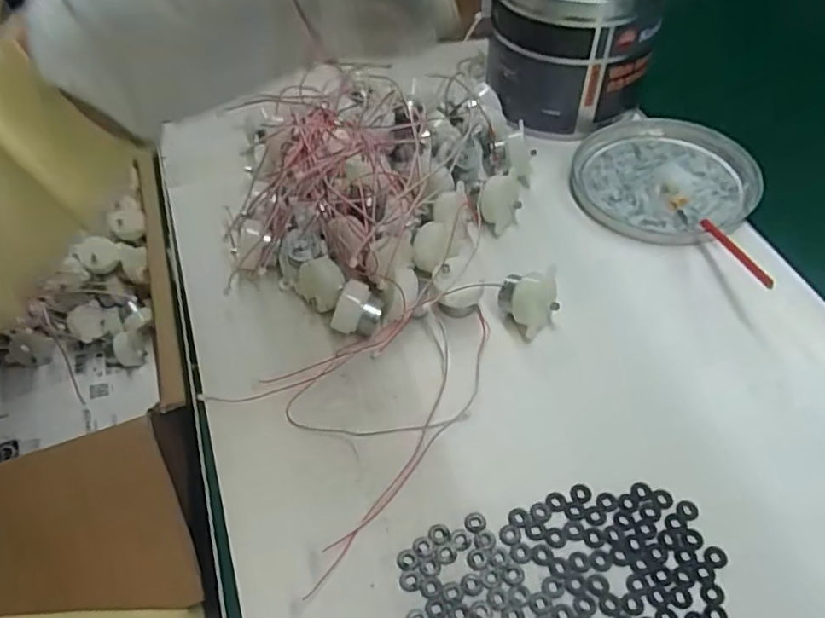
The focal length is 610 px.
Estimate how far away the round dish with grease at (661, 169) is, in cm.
45.3
